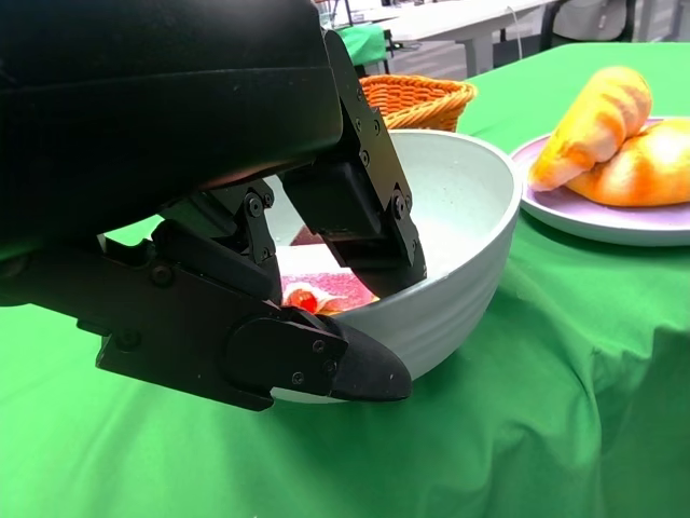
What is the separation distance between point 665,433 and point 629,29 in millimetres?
1855

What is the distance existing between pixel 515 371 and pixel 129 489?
20.9 centimetres

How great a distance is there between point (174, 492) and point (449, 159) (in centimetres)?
23.1

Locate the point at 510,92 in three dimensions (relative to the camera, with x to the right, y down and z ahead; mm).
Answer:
(227, -239, 599)

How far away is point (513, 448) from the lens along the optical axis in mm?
193

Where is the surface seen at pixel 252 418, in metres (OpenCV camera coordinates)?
(-0.055, 0.088, 0.235)

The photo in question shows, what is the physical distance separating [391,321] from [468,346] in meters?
0.120

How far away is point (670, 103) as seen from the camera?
448mm

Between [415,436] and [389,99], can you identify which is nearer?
[415,436]

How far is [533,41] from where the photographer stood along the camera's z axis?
5.343ft

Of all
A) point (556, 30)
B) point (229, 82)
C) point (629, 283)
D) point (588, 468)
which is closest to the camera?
point (229, 82)

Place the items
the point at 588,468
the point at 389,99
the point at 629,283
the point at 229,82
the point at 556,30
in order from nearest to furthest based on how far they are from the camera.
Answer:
the point at 229,82 < the point at 588,468 < the point at 629,283 < the point at 389,99 < the point at 556,30

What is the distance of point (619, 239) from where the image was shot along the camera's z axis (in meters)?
0.275

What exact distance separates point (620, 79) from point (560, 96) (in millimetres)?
263

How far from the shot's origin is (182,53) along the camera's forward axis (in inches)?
2.38

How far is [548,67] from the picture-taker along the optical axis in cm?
65.9

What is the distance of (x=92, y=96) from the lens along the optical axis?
54mm

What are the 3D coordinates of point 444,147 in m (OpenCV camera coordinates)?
(0.055, -0.066, 0.248)

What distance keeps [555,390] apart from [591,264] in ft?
0.348

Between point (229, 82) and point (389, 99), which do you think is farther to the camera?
point (389, 99)

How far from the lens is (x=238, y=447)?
22.2cm

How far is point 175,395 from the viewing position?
260 millimetres

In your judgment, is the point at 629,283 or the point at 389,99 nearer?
the point at 629,283
